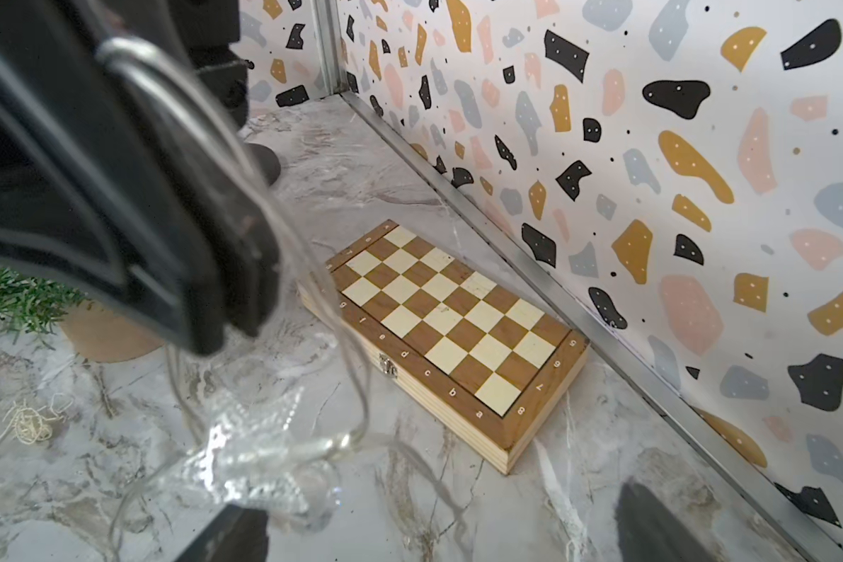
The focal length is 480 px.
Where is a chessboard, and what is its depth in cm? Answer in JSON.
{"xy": [469, 347], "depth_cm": 39.0}
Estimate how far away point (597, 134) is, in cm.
40.7
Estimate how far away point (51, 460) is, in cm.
35.4
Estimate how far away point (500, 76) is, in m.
0.492
